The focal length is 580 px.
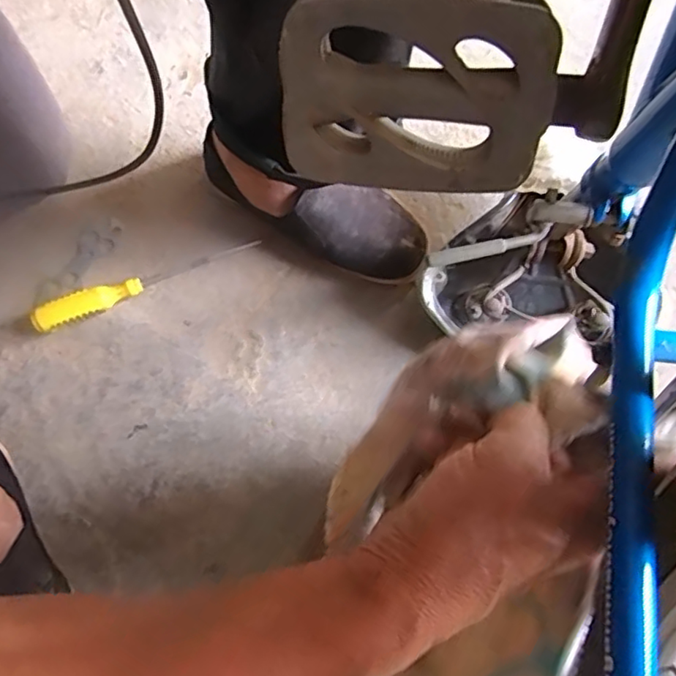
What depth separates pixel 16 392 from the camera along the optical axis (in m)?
0.58

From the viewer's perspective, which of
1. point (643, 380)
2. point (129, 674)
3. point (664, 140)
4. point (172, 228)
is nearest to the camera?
point (129, 674)

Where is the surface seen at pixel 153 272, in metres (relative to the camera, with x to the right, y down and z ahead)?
(-0.195, -0.069, 0.616)

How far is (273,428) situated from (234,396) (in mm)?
50

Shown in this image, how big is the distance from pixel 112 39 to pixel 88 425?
468 millimetres

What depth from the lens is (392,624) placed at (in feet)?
0.67

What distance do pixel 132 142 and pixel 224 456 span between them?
0.37 meters

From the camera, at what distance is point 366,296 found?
60.7 centimetres

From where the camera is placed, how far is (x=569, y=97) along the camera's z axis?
0.696ft

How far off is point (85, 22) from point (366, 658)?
2.558ft

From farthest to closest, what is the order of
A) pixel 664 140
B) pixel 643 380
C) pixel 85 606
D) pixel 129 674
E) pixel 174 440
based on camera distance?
pixel 174 440 → pixel 664 140 → pixel 643 380 → pixel 85 606 → pixel 129 674

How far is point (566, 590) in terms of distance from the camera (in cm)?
33.4

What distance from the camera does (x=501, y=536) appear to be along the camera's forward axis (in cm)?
21.5

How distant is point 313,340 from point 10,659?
42.9 centimetres

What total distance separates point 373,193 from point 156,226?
23.6cm

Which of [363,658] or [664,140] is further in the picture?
[664,140]

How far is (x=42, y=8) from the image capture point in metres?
0.70

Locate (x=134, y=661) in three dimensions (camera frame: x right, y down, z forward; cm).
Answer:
(-6.5, 10.3, 18.6)

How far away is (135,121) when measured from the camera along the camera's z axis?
0.67m

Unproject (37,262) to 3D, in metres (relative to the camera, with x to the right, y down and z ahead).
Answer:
(-0.320, -0.081, 0.622)

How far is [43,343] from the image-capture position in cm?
59.5

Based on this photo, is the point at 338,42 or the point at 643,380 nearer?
the point at 338,42

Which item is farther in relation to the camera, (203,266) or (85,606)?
(203,266)
